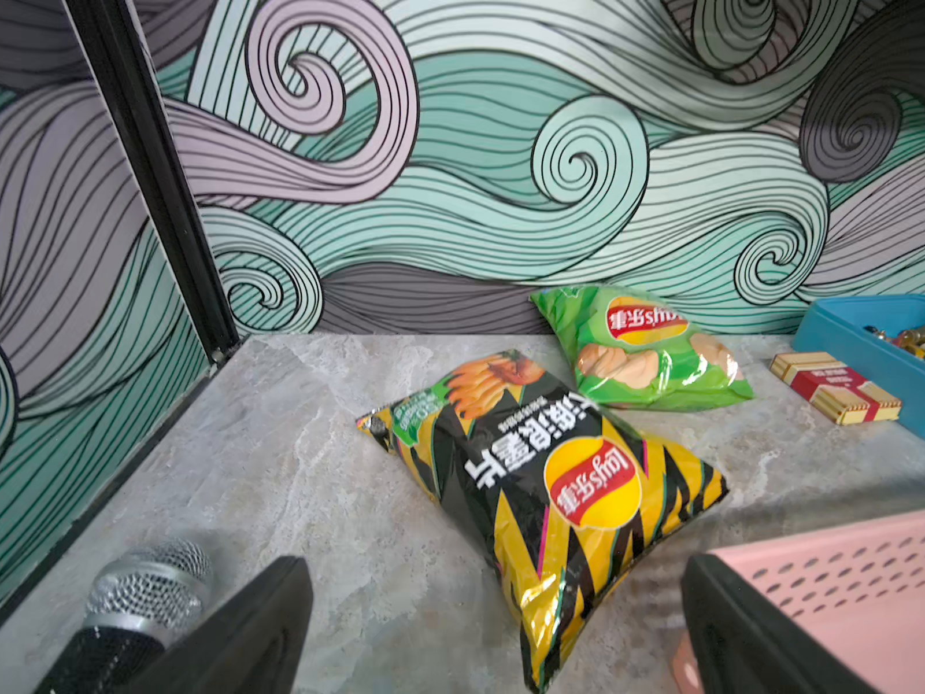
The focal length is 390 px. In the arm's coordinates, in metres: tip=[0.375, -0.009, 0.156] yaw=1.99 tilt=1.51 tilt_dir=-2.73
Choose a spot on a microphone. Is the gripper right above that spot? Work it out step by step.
Microphone: at (150, 594)
Spot straight below the gripper: below the picture
Gap right in the picture: about -0.163 m
Gap up in the picture: about 0.050 m
Picture right, in the arm's axes = (cos(yaw), sin(yaw)) = (cos(1.99), sin(1.99)) = (-0.407, 0.913)
Picture up, in the arm's axes = (-sin(yaw), cos(yaw)) = (-0.913, -0.407)
Move = gap right * picture right + gap up * picture up = -0.163 * (-0.407, 0.913) + 0.050 * (-0.913, -0.407) = (0.021, -0.169) m
New position = tip + move = (0.375, -0.009) + (0.021, -0.169) = (0.396, -0.178) m
Distance to move = sqrt(0.021^2 + (-0.169)^2) = 0.170 m
Lined up (within 0.02 m)? 0.170 >= 0.02, so no
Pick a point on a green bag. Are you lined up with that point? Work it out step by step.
Green bag: at (643, 357)
Spot straight below the gripper: below the picture
Gap right in the picture: about 0.135 m
Gap up in the picture: about 0.242 m
Picture right, in the arm's axes = (cos(yaw), sin(yaw)) = (cos(1.99), sin(1.99)) = (-0.407, 0.913)
Picture up, in the arm's axes = (-sin(yaw), cos(yaw)) = (-0.913, -0.407)
Move = gap right * picture right + gap up * picture up = 0.135 * (-0.407, 0.913) + 0.242 * (-0.913, -0.407) = (-0.276, 0.025) m
New position = tip + move = (0.375, -0.009) + (-0.276, 0.025) = (0.099, 0.016) m
Distance to move = sqrt((-0.276)^2 + 0.025^2) = 0.277 m
Lined up (within 0.02 m)? 0.277 >= 0.02, so no
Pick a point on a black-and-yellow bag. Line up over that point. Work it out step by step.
Black-and-yellow bag: at (566, 493)
Spot straight below the gripper: below the picture
Gap right in the picture: about 0.044 m
Gap up in the picture: about 0.099 m
Picture right, in the arm's axes = (cos(yaw), sin(yaw)) = (cos(1.99), sin(1.99)) = (-0.407, 0.913)
Picture up, in the arm's axes = (-sin(yaw), cos(yaw)) = (-0.913, -0.407)
Move = gap right * picture right + gap up * picture up = 0.044 * (-0.407, 0.913) + 0.099 * (-0.913, -0.407) = (-0.108, 0.000) m
New position = tip + move = (0.375, -0.009) + (-0.108, 0.000) = (0.267, -0.009) m
Distance to move = sqrt((-0.108)^2 + 0.000^2) = 0.108 m
Lined up to begin with (within 0.02 m)? 0.108 >= 0.02, so no
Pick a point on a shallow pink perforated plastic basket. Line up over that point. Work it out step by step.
Shallow pink perforated plastic basket: at (924, 594)
Spot straight below the gripper: below the picture
Gap right in the picture: about 0.271 m
Gap up in the picture: about 0.080 m
Picture right, in the arm's axes = (cos(yaw), sin(yaw)) = (cos(1.99), sin(1.99)) = (-0.407, 0.913)
Picture up, in the arm's axes = (-sin(yaw), cos(yaw)) = (-0.913, -0.407)
Move = gap right * picture right + gap up * picture up = 0.271 * (-0.407, 0.913) + 0.080 * (-0.913, -0.407) = (-0.183, 0.215) m
New position = tip + move = (0.375, -0.009) + (-0.183, 0.215) = (0.192, 0.206) m
Distance to move = sqrt((-0.183)^2 + 0.215^2) = 0.282 m
Lined up to begin with (within 0.02 m)? 0.282 >= 0.02, so no
